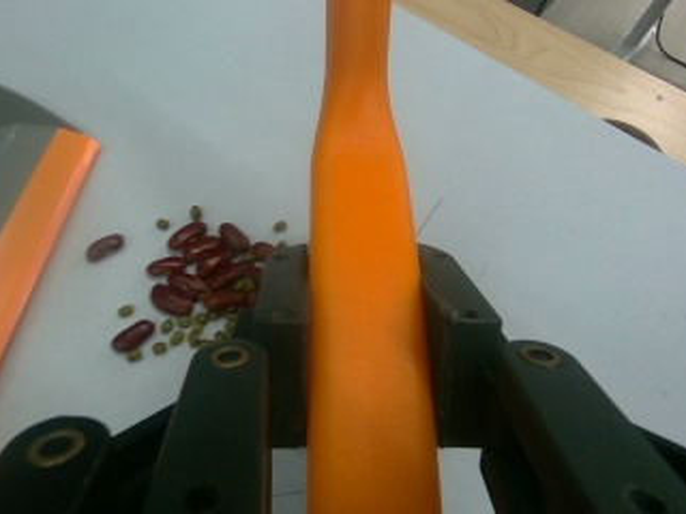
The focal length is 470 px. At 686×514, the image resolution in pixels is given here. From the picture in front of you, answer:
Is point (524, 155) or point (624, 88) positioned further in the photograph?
point (624, 88)

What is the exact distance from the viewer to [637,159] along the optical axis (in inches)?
9.55

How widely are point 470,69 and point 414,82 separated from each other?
0.118ft

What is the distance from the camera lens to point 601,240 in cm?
21.3

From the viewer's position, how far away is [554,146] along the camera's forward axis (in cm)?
23.9

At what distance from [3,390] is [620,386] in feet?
0.714

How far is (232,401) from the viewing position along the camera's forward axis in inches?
2.38

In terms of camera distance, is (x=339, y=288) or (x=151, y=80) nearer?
(x=339, y=288)

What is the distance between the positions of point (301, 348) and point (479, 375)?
1.17 inches

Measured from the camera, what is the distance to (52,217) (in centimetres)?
17.2

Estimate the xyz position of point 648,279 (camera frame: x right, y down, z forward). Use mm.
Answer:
(130, 10, 206)

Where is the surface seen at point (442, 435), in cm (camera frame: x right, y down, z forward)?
(1.7, 3.1, 8.1)

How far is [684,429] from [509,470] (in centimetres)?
14.7

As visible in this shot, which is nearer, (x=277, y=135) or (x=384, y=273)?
(x=384, y=273)

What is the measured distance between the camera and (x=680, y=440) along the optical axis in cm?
17.3

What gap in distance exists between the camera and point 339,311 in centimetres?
8.7

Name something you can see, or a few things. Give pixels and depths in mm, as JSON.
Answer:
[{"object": "beans", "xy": [194, 285], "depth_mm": 169}]

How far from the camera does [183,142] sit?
20.7cm
